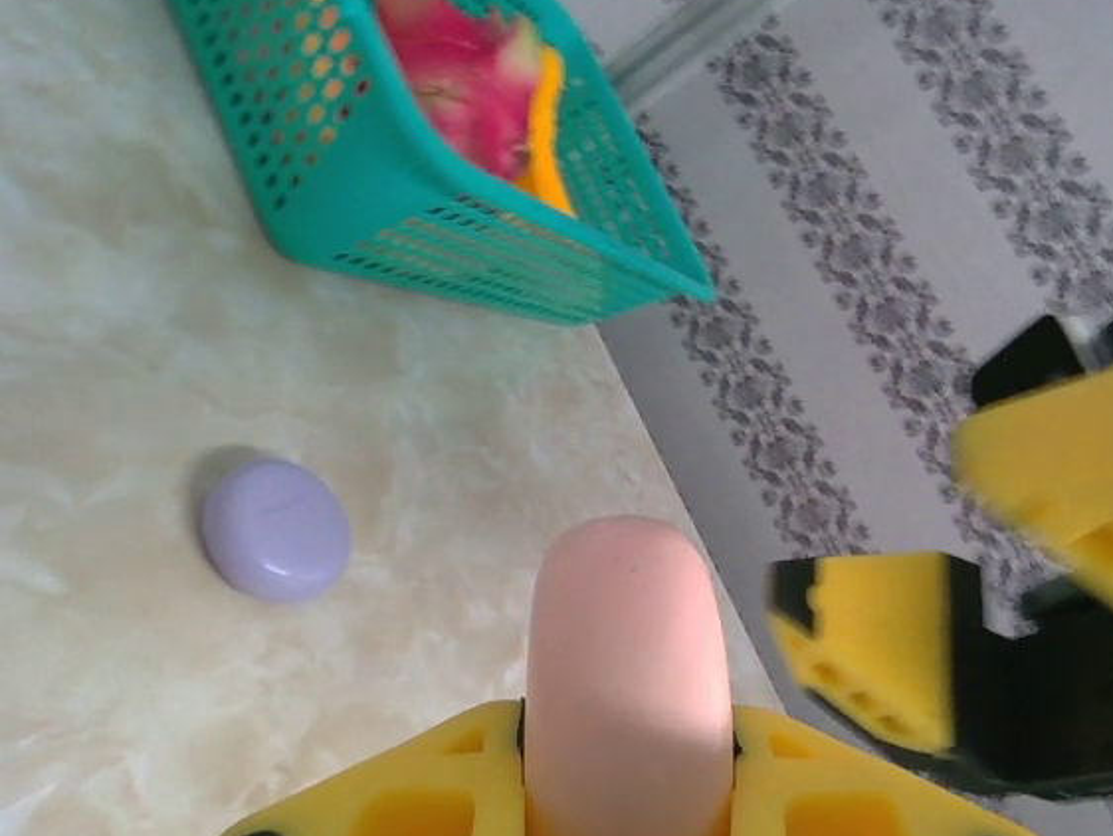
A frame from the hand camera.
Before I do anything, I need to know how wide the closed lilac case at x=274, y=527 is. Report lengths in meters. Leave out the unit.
0.047
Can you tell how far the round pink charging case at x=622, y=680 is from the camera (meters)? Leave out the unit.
0.071
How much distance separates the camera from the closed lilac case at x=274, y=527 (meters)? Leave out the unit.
0.246
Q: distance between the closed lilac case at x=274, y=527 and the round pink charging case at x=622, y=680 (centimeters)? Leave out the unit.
20.7
